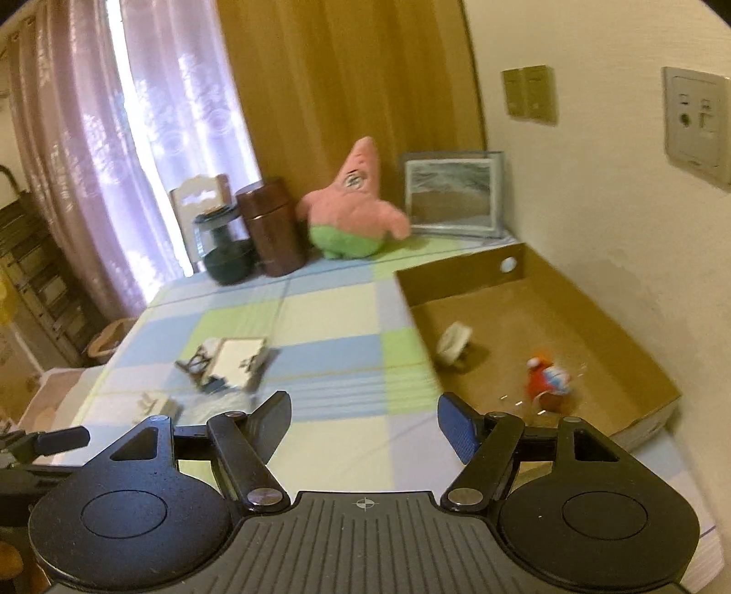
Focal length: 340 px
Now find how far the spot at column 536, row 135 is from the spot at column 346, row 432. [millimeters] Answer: 503 millimeters
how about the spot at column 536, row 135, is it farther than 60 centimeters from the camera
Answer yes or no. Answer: no
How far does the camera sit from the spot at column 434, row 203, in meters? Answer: 0.661 meters
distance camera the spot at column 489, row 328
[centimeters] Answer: 43.3 centimeters
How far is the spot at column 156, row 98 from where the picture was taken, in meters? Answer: 1.176 meters
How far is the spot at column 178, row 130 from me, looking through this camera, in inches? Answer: 50.9 inches
